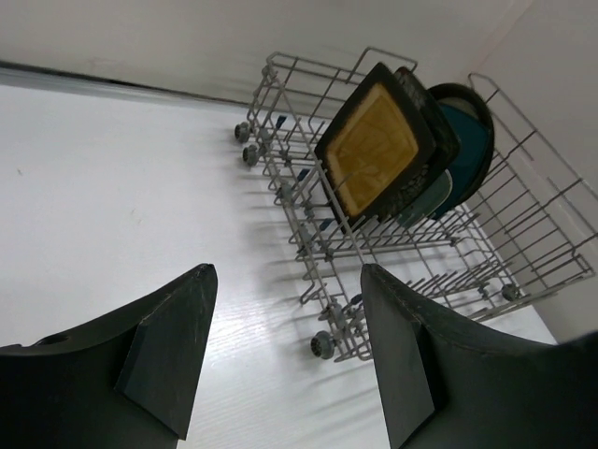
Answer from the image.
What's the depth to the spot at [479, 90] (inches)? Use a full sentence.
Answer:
The range from the camera to the spot at [479, 90] is 34.9 in.
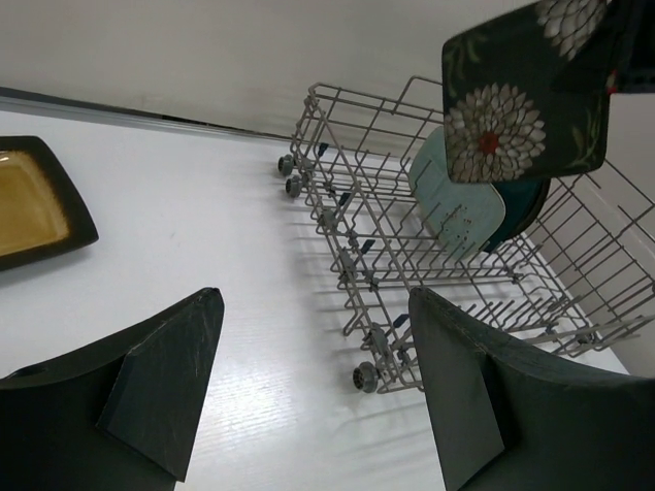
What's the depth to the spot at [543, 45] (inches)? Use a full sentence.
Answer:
The range from the camera to the spot at [543, 45] is 17.1 in.
